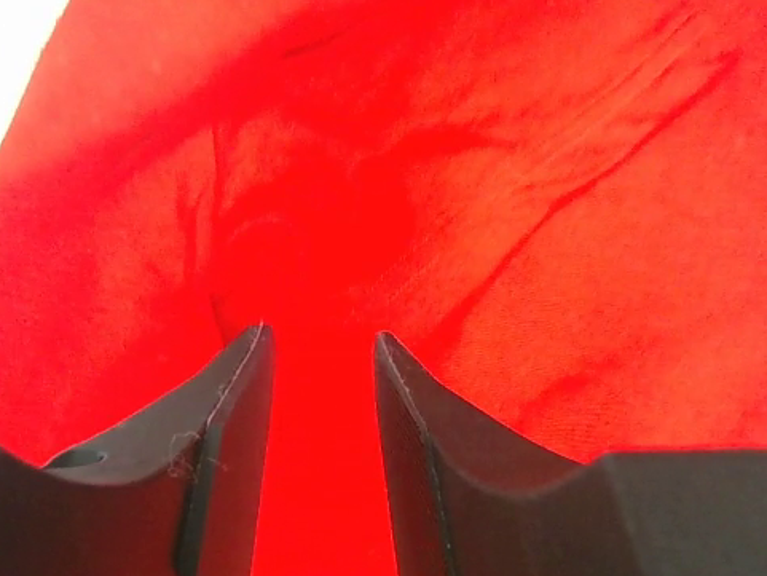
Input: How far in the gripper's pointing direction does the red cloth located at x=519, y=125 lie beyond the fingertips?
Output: In the pointing direction, the distance still to close between the jaws and the red cloth located at x=519, y=125 is 8.5 centimeters.
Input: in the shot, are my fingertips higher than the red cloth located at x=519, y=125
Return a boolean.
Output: False.
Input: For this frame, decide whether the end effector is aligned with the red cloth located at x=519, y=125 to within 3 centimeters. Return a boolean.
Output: False
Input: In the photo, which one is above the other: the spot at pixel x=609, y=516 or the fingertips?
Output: In the photo, the fingertips are above the spot at pixel x=609, y=516.
